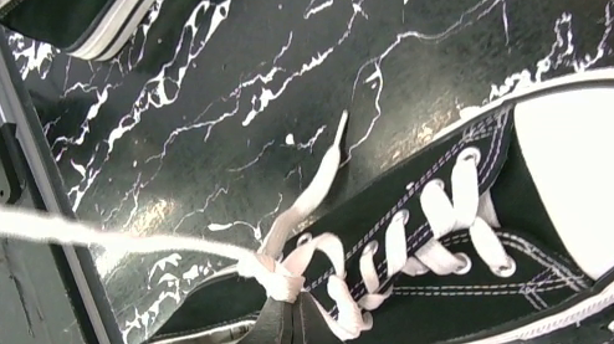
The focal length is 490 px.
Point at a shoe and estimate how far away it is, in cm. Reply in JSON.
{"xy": [543, 206], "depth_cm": 16.8}
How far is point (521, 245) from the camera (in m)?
0.173
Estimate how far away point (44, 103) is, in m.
0.408
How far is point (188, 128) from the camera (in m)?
0.316
